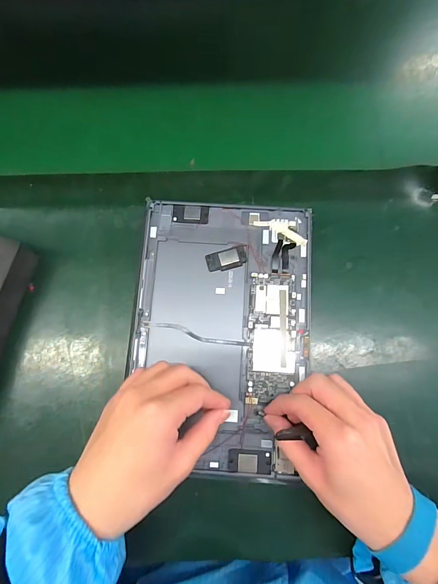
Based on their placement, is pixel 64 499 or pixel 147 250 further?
pixel 147 250

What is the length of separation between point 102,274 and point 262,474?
253 mm

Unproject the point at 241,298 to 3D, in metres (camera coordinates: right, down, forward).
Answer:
(0.022, 0.006, 0.326)

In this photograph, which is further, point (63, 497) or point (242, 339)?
point (242, 339)

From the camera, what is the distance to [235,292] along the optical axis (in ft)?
1.075

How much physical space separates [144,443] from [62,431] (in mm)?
161

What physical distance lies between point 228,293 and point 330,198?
6.41 inches

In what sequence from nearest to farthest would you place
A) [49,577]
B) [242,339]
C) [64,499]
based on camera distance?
[49,577]
[64,499]
[242,339]

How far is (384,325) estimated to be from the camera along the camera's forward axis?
344 mm

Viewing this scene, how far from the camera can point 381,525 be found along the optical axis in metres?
0.226

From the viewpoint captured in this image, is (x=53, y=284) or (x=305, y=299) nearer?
(x=305, y=299)

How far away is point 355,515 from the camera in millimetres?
234

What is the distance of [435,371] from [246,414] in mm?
198

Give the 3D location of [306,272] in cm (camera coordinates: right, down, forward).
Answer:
(8.6, -2.0, 32.7)

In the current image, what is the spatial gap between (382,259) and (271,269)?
0.435ft

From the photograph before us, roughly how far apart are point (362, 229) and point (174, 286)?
0.713ft

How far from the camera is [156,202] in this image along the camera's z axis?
0.343 meters

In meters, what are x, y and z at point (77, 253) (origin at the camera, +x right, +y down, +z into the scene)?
(-0.156, -0.043, 0.365)

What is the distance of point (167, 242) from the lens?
338mm

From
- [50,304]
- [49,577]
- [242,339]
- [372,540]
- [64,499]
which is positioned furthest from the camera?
[50,304]

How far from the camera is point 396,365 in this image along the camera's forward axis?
337mm

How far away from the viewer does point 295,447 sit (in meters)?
0.266

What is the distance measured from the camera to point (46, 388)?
0.329 metres
